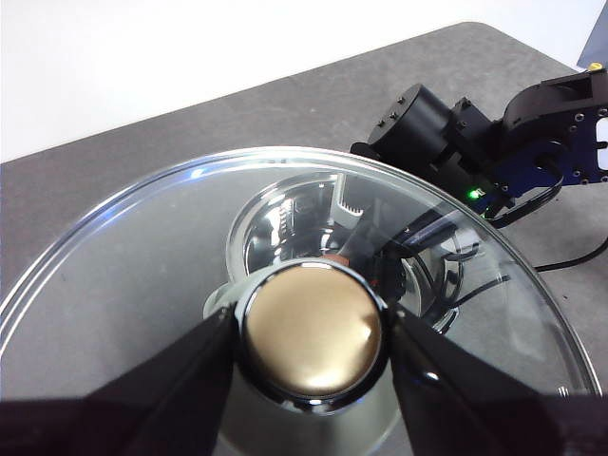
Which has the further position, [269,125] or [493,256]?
[269,125]

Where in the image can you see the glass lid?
(123, 284)

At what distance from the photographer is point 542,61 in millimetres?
944

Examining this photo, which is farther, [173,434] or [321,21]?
[321,21]

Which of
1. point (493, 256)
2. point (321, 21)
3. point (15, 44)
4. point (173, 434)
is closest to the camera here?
point (173, 434)

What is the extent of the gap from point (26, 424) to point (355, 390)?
74mm

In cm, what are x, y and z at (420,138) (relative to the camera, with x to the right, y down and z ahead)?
(8.6, -7.1, 33.8)

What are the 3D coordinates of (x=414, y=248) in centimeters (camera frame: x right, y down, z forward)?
(5.5, 1.1, 22.8)

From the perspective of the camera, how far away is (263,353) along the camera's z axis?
110 millimetres

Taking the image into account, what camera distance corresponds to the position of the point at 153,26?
708 millimetres

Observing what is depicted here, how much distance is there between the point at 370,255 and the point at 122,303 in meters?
0.123

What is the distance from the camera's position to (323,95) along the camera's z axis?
0.837 meters

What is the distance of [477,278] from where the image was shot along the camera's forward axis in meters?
0.209

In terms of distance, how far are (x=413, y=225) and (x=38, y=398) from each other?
0.596 feet

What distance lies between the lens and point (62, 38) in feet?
2.145

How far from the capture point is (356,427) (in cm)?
13.3

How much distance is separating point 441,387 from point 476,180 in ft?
0.935

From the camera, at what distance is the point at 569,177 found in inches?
12.62
